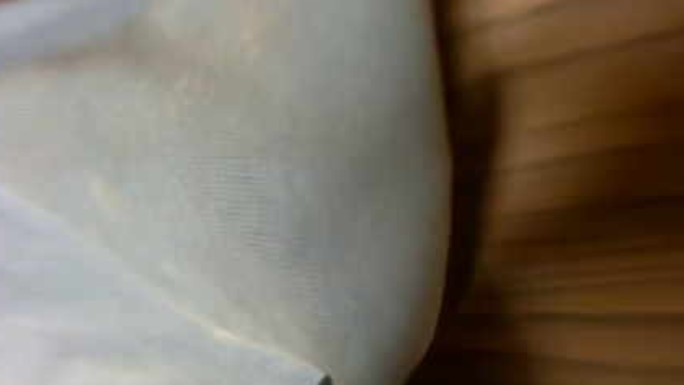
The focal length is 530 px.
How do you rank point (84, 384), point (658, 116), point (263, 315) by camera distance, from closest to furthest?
point (658, 116), point (263, 315), point (84, 384)

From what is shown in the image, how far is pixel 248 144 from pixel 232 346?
51 mm

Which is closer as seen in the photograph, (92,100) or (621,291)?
(621,291)

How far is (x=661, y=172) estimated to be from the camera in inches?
3.91

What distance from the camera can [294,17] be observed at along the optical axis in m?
0.111

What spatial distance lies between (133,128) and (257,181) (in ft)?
0.120

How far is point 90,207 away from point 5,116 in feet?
0.116

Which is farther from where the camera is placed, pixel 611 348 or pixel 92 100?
pixel 92 100

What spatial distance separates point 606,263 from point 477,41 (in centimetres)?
5.3

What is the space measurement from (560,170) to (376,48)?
0.147ft

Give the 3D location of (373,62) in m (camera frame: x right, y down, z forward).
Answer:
(0.006, -0.026, 0.108)

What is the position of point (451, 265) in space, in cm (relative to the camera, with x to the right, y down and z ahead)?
(2.5, 1.7, 11.9)

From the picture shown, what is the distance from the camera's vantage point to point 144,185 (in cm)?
13.5

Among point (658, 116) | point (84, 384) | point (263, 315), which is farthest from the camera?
point (84, 384)

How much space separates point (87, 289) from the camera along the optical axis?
150 millimetres

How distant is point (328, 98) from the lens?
0.369ft

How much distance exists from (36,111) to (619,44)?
14.1 centimetres

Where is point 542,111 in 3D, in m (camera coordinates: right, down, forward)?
(0.040, -0.016, 0.105)

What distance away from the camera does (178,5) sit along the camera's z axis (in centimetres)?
12.3

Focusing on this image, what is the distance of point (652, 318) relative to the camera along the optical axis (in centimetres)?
10.6

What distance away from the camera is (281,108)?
116 mm

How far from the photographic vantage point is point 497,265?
0.115 metres
